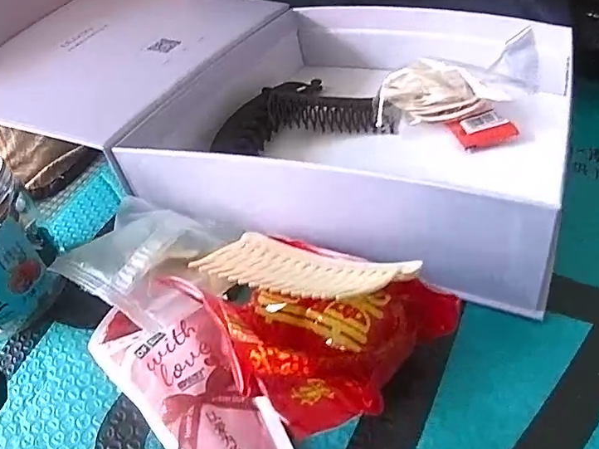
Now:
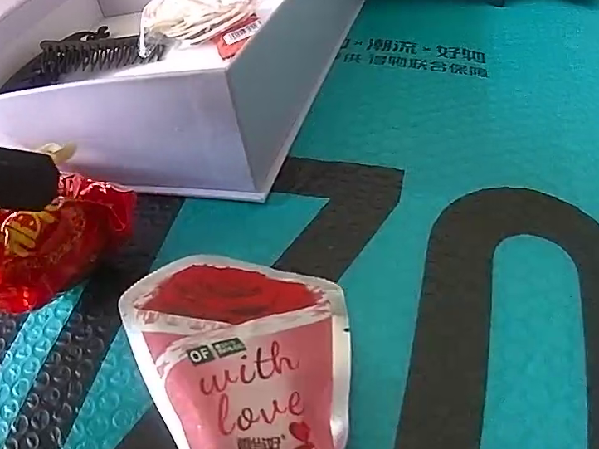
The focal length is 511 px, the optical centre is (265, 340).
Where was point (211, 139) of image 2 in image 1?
[515, 259]
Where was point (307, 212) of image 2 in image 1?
[577, 336]
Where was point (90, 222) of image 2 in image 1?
[410, 322]
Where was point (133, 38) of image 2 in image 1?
[356, 102]
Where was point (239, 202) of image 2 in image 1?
[517, 316]
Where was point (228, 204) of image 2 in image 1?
[506, 316]
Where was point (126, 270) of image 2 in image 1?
[421, 370]
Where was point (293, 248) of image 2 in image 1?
[569, 372]
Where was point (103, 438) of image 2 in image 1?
out of view
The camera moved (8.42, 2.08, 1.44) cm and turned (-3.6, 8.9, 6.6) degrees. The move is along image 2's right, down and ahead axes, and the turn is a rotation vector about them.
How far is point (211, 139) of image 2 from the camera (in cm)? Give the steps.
In image 1: (515, 259)
Lens distortion: too large to triangulate
Estimated depth ≈ 17.7 cm
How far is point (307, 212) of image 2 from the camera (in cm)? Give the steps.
In image 1: (577, 336)
Lens distortion: too large to triangulate
Estimated depth ≈ 19.2 cm
